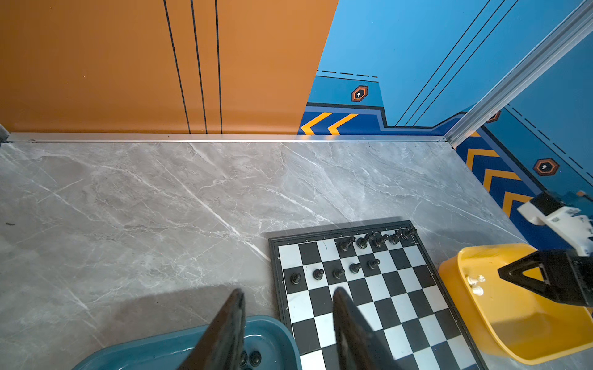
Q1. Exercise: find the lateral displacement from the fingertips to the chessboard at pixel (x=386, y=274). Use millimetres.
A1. 178mm right

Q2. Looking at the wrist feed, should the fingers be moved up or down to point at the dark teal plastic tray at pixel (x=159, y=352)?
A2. down

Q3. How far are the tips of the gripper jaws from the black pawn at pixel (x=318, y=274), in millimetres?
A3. 261mm

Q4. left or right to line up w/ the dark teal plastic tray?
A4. left

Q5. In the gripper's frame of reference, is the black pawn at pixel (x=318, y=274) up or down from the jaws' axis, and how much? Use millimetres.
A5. 188mm down

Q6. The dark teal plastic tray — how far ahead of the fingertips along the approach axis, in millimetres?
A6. 84mm

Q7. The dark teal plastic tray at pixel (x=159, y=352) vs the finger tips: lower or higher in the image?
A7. lower

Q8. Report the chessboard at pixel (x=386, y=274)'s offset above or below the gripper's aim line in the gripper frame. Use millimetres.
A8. 220mm down

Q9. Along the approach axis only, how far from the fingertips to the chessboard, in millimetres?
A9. 201mm

